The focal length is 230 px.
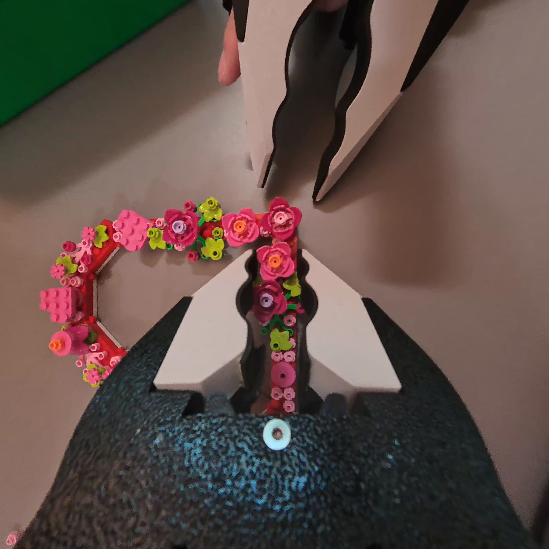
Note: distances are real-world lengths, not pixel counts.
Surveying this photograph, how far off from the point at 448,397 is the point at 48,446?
0.269 m

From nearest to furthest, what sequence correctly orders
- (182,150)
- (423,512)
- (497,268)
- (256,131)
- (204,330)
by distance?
(423,512)
(204,330)
(256,131)
(497,268)
(182,150)

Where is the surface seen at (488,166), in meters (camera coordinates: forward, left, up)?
(0.143, -0.133, 0.067)

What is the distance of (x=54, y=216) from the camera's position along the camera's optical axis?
0.179m

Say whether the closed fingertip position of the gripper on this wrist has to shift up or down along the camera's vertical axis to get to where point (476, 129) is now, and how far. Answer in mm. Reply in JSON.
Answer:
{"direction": "up", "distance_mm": 75}

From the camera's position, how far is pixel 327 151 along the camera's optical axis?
0.133m

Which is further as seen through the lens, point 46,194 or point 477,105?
point 46,194

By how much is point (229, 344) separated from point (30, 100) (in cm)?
25.2

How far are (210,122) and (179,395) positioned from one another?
17.6 centimetres

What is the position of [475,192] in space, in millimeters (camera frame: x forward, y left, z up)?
(144, -126, 51)

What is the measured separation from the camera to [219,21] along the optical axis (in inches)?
6.45

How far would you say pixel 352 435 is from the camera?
0.050m

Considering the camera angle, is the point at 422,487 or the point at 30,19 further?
the point at 30,19

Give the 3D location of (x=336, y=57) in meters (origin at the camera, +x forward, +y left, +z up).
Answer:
(0.154, -0.042, 0.146)

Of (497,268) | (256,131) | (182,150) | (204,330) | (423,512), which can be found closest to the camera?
(423,512)

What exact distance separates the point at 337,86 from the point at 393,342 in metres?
0.168

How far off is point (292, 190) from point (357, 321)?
10.7 centimetres

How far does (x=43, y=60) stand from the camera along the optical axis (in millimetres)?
157

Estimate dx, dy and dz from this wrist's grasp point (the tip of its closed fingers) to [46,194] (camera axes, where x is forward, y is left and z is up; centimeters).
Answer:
(2.8, 17.8, 4.8)

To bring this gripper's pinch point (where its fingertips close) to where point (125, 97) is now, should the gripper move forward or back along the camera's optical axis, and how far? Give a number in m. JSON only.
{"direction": "forward", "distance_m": 0.020}

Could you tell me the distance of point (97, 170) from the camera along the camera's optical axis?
17.5cm

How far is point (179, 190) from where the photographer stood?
167 millimetres

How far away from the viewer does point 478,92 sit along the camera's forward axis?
14.4 centimetres

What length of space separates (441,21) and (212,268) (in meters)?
0.164

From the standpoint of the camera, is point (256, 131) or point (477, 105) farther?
point (477, 105)

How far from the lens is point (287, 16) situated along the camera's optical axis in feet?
0.299

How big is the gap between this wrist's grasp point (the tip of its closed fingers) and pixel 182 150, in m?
0.102
